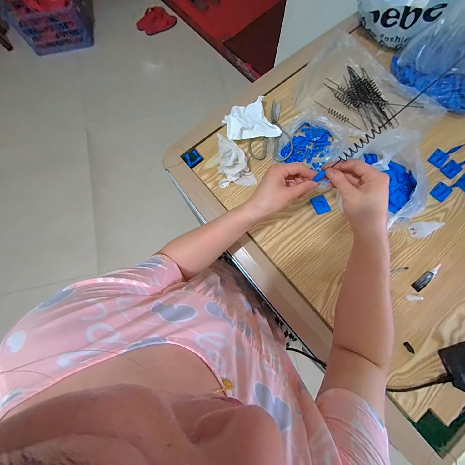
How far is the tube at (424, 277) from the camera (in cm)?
46.2
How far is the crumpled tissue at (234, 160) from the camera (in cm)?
50.3
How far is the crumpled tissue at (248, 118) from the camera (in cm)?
52.7
